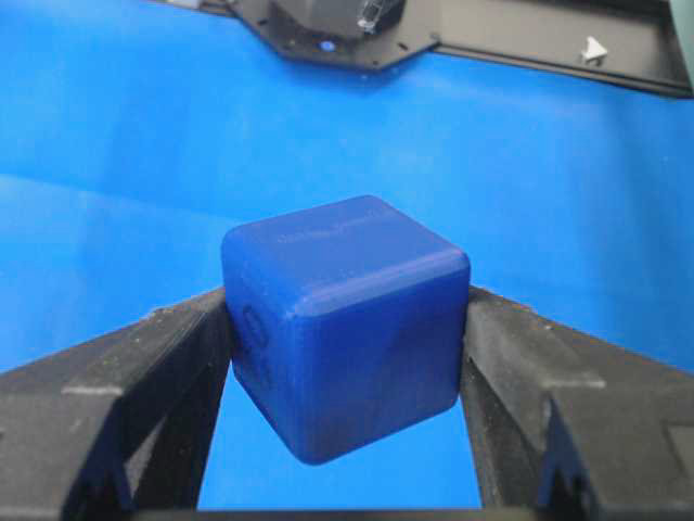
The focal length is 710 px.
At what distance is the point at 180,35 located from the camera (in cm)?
44.9

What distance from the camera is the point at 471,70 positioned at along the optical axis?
46.8cm

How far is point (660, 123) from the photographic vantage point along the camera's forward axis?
18.31 inches

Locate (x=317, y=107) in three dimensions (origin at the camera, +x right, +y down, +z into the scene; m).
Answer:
(-0.016, -0.100, 0.440)

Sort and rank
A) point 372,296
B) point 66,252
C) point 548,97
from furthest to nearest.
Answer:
point 548,97
point 66,252
point 372,296

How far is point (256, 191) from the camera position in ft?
1.346

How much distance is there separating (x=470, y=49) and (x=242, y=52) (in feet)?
0.498

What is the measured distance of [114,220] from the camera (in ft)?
1.273

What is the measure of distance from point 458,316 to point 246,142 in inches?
12.18

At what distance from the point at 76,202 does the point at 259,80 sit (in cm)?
13.6

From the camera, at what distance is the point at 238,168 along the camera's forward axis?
416 mm

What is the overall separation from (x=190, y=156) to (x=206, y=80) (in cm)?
5.6

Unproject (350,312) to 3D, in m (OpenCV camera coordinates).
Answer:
(0.002, 0.007, 0.121)

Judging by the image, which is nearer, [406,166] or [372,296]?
[372,296]

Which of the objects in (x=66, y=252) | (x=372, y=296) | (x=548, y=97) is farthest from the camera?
(x=548, y=97)

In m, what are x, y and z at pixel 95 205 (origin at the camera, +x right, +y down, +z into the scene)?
(-0.137, -0.035, 0.391)

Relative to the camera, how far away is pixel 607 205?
433mm

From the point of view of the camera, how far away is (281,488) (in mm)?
318

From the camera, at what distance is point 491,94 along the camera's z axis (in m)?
0.461

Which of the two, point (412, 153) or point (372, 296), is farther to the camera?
point (412, 153)

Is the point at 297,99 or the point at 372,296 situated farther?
the point at 297,99

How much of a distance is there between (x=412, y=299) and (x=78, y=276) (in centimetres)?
28.3

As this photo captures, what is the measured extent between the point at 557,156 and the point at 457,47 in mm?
102
